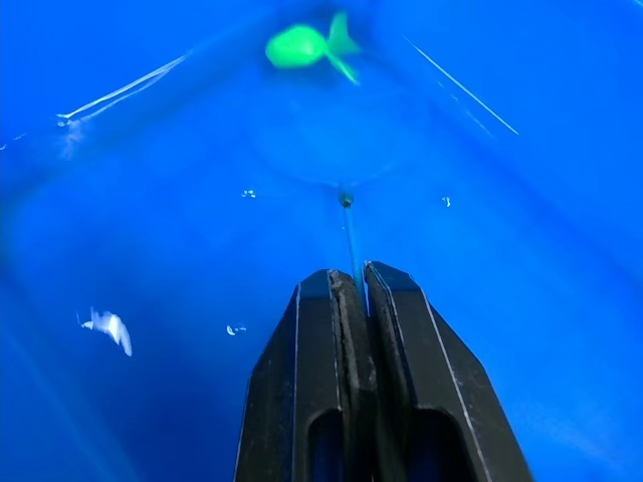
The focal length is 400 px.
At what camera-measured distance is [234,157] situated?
0.491 ft

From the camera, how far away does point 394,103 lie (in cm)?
17.3

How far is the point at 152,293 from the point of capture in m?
0.125

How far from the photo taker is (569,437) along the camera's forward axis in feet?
0.426

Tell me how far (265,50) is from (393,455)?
0.159 metres

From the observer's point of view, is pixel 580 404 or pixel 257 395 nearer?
pixel 257 395

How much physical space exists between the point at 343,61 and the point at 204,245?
0.341ft

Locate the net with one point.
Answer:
(348, 207)

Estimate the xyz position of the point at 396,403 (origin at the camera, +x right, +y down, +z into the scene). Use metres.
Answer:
(0.012, 0.026, 0.061)

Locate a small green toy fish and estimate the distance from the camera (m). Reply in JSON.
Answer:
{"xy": [300, 46], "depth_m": 0.168}

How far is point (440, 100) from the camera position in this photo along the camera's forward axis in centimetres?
16.8

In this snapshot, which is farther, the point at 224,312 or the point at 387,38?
the point at 387,38

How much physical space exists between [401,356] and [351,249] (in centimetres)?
7.5

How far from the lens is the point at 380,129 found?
0.166m

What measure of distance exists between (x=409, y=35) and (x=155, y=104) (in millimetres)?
109

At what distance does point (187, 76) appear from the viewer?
0.155 metres

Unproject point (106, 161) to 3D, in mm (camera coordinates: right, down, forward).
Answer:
(-79, -29, 143)

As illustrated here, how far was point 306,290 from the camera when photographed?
0.254 ft
